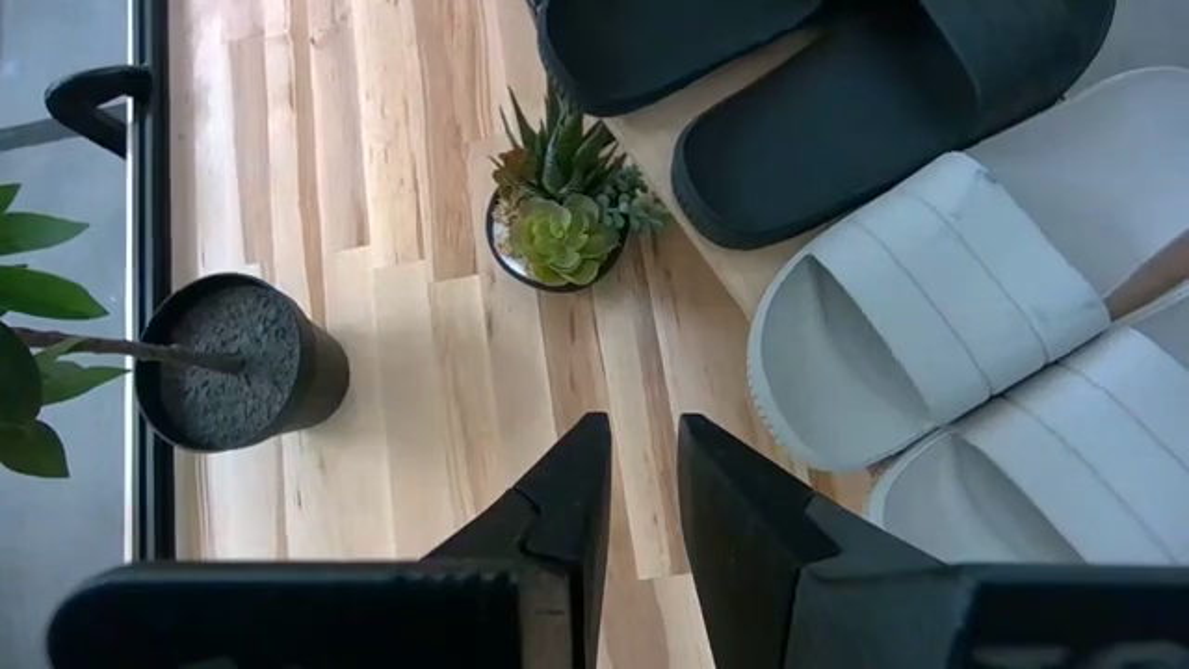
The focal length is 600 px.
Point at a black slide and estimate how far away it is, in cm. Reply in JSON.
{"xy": [926, 73], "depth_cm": 27.3}
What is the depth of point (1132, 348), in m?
0.21
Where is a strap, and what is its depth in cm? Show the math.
Position in the image: (1097, 521)
Edges: (1043, 512), (1089, 466)
Span in pixels = sqrt((1089 - 1043)^2 + (512 - 466)^2) = 65 px
Physical span ≈ 2.3 cm
Depth = focal length * physical span / span in pixels = 600 * 2.3 / 65 = 21.2 cm
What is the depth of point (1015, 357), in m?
0.23
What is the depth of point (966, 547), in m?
0.24
